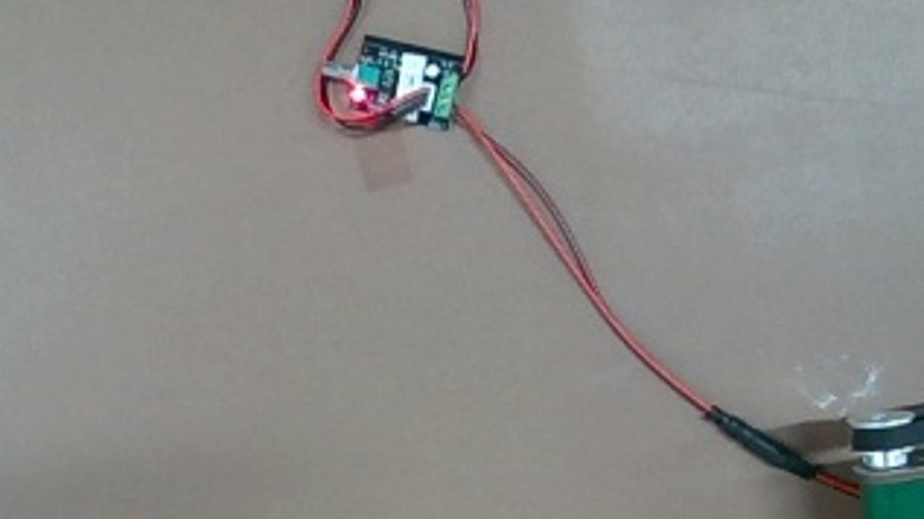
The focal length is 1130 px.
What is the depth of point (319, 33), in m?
0.54
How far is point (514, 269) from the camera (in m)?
0.55
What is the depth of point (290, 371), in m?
0.56
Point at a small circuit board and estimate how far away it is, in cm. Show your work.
Pixel: (394, 68)
Edges: (355, 71), (455, 94)
Size in the image = √((455 - 355)² + (94 - 71)²) = 103 px
True size ≈ 4.8 cm
Depth = focal length × true size / size in the image = 1130 × 4.8 / 103 = 52.7 cm
